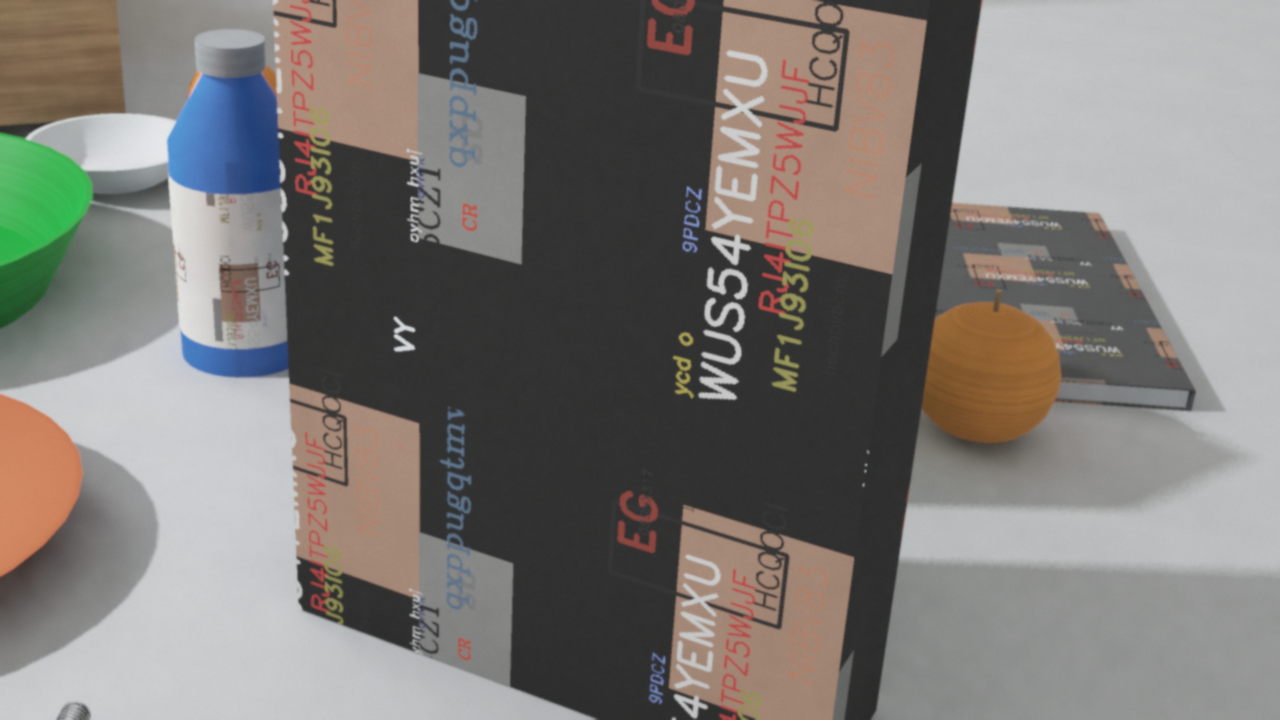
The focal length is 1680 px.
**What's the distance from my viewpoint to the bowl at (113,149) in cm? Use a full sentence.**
The camera sees the bowl at (113,149) at a depth of 102.1 centimeters.

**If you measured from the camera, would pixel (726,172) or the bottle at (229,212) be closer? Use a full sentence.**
Checking pixel (726,172) against the bottle at (229,212), the one with less depth is pixel (726,172).

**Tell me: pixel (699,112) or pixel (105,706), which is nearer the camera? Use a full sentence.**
From the camera's viewpoint, the closer of pixel (699,112) and pixel (105,706) is pixel (699,112).

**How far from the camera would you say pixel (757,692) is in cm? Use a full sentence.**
Judging by eye, pixel (757,692) is 53.9 centimeters from the camera.

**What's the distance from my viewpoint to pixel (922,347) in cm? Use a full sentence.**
Pixel (922,347) has a depth from the camera of 51.5 centimeters.

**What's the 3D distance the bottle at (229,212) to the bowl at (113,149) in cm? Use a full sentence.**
As the crow flies, the bottle at (229,212) to the bowl at (113,149) is 31.3 centimeters.

